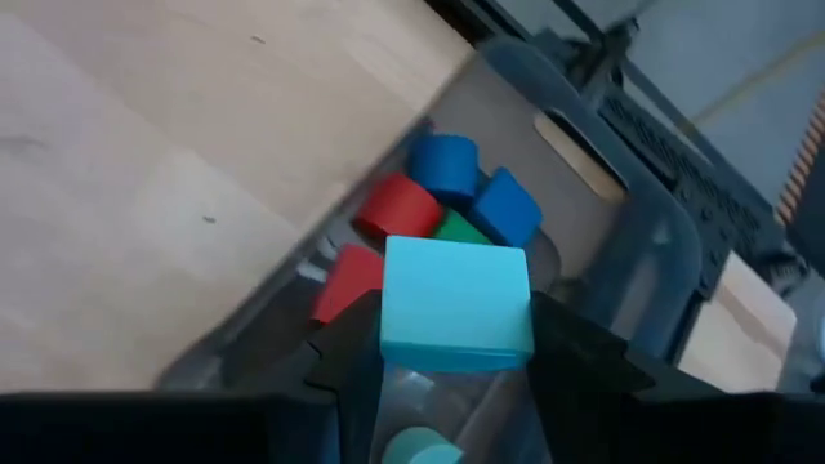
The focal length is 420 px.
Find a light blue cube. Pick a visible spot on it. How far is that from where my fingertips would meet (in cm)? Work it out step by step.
Where the fingertips would meet: pixel (456, 306), depth ≈ 10.9 cm
Light blue cube: pixel (456, 328), depth ≈ 9.2 cm
Ahead = object depth - fingertip depth = 9.2 - 10.9 = -1.7 cm
Right of the fingertips ≈ -0.1 cm
Down from the fingertips ≈ 0.2 cm
Distance = √(ahead² + right² + down²) = √((-1.7)² + (-0.1)² + 0.2²) = 1.7 cm
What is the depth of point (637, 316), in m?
0.257
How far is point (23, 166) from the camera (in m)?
0.175
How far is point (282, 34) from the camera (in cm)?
22.0
